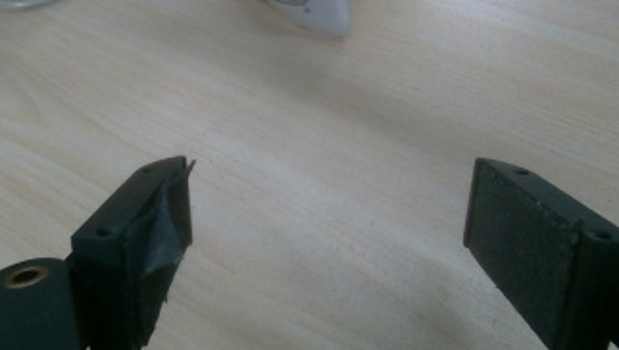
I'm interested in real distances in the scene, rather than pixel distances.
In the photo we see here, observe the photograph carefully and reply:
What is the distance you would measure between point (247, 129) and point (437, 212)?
7.5 centimetres

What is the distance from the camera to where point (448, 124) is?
0.15m

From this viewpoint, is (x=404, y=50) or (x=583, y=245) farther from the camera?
(x=404, y=50)

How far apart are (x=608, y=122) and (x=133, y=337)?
0.531ft

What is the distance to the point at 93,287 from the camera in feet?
0.20

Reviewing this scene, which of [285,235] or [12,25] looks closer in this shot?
[285,235]

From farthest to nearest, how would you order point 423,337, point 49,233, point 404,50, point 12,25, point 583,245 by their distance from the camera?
1. point 12,25
2. point 404,50
3. point 49,233
4. point 423,337
5. point 583,245

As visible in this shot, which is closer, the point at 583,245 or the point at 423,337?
the point at 583,245

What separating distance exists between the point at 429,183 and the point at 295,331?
6.5cm

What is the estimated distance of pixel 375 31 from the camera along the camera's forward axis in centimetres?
17.7

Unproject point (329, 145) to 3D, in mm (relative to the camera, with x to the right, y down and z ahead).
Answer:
(7, -11, 153)

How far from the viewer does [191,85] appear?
171mm

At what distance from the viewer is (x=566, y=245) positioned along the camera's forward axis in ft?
0.23

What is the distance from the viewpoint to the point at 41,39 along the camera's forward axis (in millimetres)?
192

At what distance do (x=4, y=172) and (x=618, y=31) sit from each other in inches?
9.79

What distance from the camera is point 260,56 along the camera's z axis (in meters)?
0.17

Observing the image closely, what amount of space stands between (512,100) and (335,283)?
0.307ft

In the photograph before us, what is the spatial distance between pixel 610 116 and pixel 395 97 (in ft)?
0.24

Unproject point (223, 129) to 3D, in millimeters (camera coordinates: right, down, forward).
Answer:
(-33, -18, 160)

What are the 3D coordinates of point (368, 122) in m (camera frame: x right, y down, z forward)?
(0.022, -0.020, 0.156)

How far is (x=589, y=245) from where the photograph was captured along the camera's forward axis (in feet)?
0.22

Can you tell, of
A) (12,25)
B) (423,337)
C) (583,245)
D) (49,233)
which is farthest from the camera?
(12,25)

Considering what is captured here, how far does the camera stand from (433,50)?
0.17 metres
